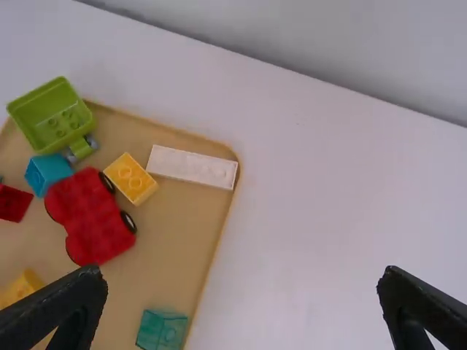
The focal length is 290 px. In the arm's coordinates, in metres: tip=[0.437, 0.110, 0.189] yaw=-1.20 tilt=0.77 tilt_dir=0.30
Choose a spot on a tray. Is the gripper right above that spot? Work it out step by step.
Tray: pixel (186, 233)
Where the gripper would land: (227, 274)
Offset right in the picture ≈ -0.044 m
Offset up in the picture ≈ 0.042 m
Picture right, in the arm's axes = (cos(yaw), sin(yaw)) = (cos(-1.20), sin(-1.20)) = (0.362, -0.932)
Picture up, in the arm's axes = (-sin(yaw), cos(yaw)) = (0.932, 0.362)
Move = offset right × picture right + offset up × picture up = -0.044 × (0.362, -0.932) + 0.042 × (0.932, 0.362) = (0.023, 0.056) m
Target = tip + move = (0.437, 0.110) + (0.023, 0.056) = (0.460, 0.166) m
Length of the move = √(0.023² + 0.056²) = 0.061 m
Lined up (within 0.02 m)? 0.061 ≥ 0.02, so no
